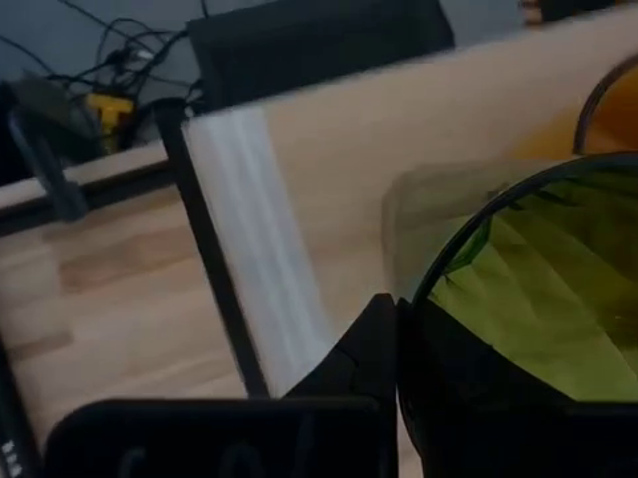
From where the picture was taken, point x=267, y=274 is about 0.26 meters away.
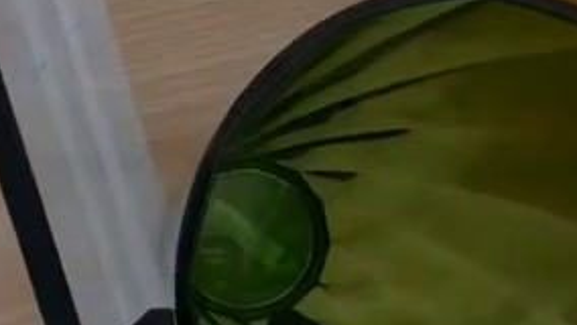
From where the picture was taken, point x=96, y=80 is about 0.24 meters away.
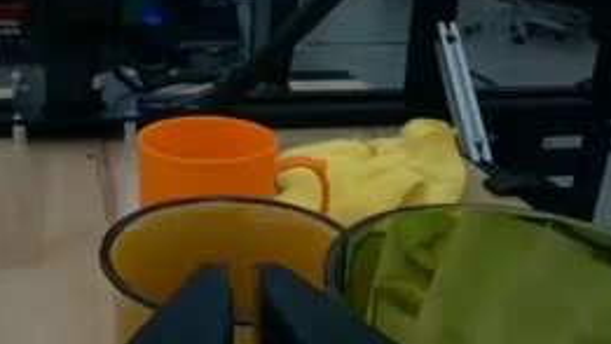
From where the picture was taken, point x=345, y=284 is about 0.19 meters away.
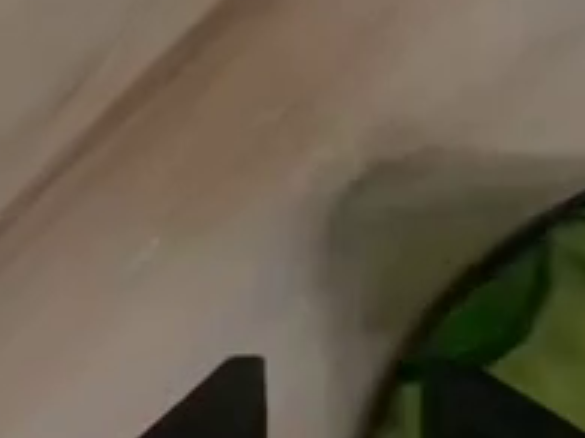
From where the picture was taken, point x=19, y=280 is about 0.27 meters away.
